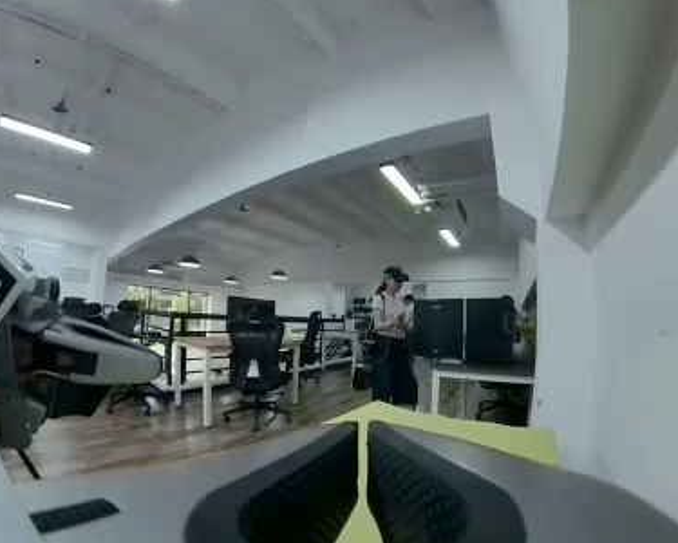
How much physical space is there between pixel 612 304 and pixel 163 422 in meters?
3.23

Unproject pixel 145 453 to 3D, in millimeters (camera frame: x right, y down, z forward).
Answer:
(-1461, 1299, 1583)

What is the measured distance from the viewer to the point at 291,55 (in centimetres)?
235.0

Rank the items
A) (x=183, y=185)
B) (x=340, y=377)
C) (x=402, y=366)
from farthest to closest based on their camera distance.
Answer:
(x=340, y=377), (x=183, y=185), (x=402, y=366)

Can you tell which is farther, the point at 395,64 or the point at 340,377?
the point at 340,377

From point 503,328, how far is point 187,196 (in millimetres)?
3707

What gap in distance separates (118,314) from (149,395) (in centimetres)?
123.9

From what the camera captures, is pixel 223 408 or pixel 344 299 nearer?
pixel 223 408

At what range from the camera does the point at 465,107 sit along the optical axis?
1.33 m

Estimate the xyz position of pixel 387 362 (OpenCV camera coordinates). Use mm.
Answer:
(441, 837, 2401)

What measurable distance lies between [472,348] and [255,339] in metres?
1.87

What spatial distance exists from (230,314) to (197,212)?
4.372ft

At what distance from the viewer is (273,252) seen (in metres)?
6.64

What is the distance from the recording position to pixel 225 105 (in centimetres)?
303.7

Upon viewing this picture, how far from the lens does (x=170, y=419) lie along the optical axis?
2.29 meters

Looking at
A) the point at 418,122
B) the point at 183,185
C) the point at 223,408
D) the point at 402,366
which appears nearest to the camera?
the point at 418,122

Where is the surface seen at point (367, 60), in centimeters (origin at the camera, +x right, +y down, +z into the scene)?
(18.7, -160.4, 181.8)

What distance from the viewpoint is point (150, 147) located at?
4.07 metres

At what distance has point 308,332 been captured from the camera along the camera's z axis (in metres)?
4.33

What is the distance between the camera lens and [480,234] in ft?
17.61

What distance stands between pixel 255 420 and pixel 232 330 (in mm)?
882

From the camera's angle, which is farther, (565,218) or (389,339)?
(389,339)

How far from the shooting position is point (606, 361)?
60.8 centimetres
